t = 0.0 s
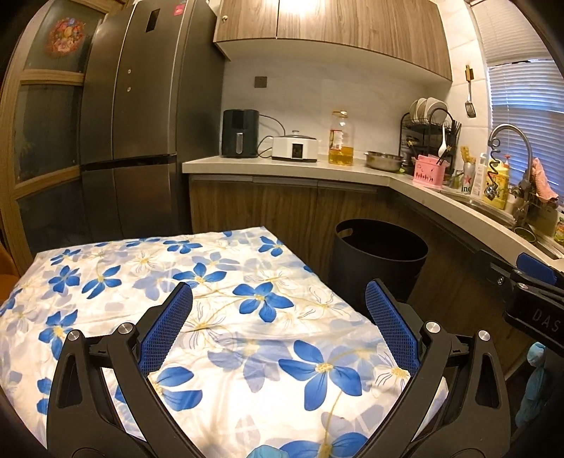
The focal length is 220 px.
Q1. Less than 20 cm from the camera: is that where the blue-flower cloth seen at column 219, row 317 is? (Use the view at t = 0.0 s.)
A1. No.

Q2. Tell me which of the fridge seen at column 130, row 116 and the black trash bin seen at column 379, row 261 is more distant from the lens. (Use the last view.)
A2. The fridge.

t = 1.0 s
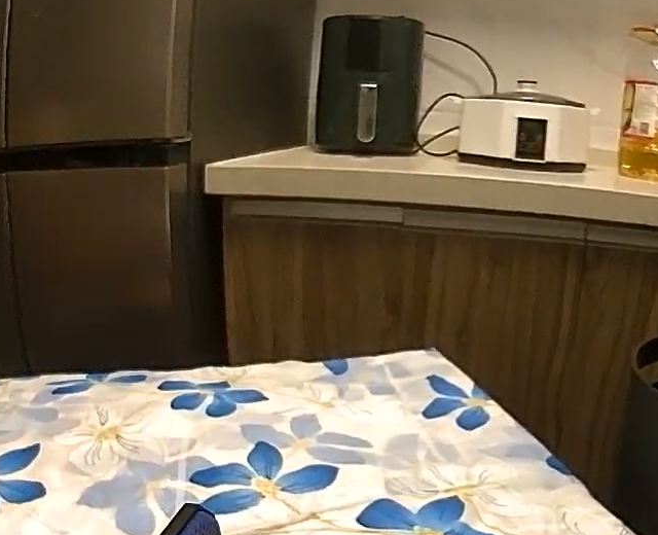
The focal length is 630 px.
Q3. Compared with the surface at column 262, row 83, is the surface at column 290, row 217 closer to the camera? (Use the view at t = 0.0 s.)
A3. Yes.

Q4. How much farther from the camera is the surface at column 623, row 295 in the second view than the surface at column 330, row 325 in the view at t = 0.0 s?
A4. 63.8 cm.

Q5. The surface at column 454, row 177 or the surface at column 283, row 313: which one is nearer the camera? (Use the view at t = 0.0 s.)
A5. The surface at column 283, row 313.

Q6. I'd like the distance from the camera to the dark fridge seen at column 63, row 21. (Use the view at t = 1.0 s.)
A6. Approximately 93.2 cm.

